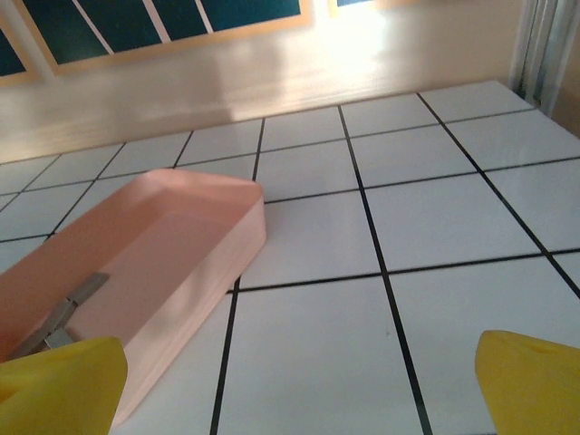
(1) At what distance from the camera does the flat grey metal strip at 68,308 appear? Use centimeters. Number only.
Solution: 25.1
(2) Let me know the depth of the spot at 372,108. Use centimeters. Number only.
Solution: 44.1
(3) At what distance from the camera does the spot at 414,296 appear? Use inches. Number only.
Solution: 8.4
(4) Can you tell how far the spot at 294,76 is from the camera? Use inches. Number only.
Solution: 17.9
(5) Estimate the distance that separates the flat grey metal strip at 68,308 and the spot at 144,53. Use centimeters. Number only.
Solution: 32.7
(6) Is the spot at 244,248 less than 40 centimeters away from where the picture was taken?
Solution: yes
